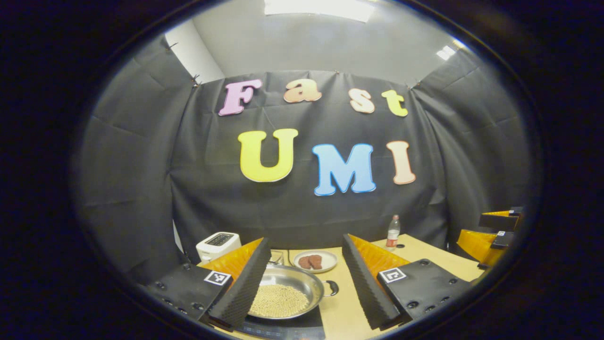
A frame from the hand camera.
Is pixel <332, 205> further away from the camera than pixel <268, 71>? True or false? False
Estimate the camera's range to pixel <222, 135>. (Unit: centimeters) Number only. 84.7
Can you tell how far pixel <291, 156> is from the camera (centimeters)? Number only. 82.7
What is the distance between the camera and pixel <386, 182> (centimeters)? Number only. 79.1
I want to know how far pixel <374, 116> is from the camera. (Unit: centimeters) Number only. 88.1
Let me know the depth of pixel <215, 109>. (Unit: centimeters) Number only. 89.5
